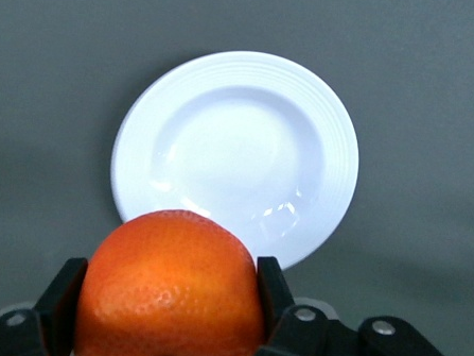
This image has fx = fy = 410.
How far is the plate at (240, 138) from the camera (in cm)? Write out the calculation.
Physical size ≈ 21.0 cm
Edges: (127, 116), (354, 184)
Apparent size = √((354 - 127)² + (184 - 116)²) = 237 px
Distance from the camera = focal length × physical size / apparent size = 410 × 21.0 / 237 = 36.3 cm
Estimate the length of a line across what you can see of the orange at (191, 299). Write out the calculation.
Physical size ≈ 5.8 cm
Edges: (80, 299), (258, 299)
Apparent size = 258 - 80 = 178 px
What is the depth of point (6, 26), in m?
0.349
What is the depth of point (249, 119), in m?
0.372
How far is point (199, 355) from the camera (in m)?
0.121
